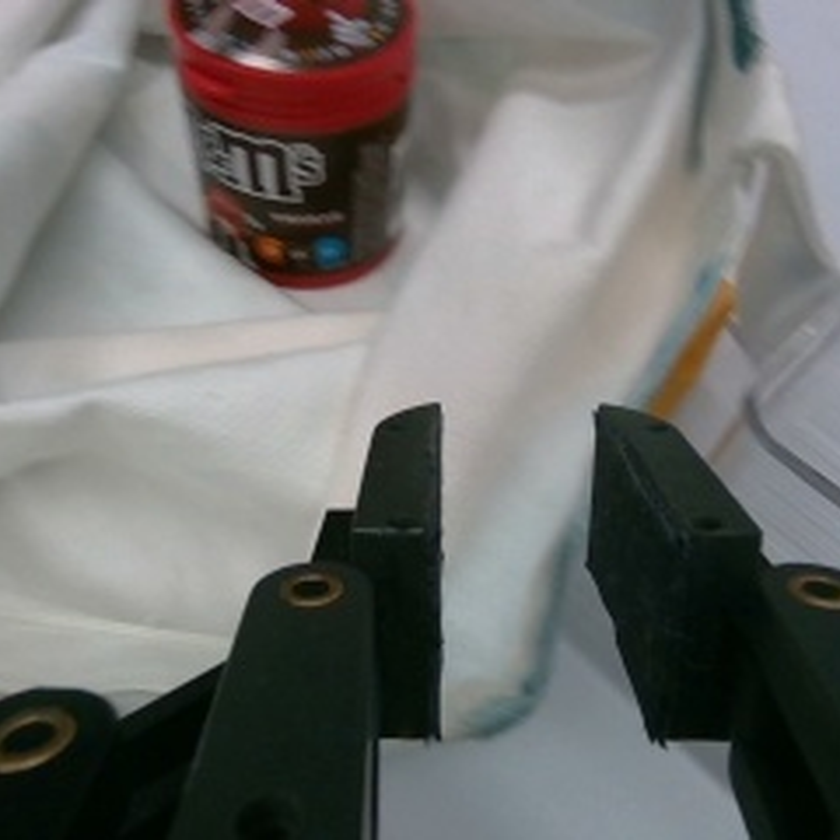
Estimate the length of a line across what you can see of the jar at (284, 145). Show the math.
Physical span: about 5.4 cm
Edge pixels: (194, 145), (397, 145)
Span in the image = 397 - 194 = 203 px
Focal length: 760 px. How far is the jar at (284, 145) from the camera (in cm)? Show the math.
Distance = focal length * physical span / span in the image = 760 * 5.4 / 203 = 20.2 cm
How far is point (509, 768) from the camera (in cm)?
16.8
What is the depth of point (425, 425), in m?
0.097
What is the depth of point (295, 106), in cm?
18.5
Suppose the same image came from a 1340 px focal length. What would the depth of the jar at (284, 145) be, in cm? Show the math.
Distance = focal length * physical span / span in the image = 1340 * 5.4 / 203 = 35.6 cm
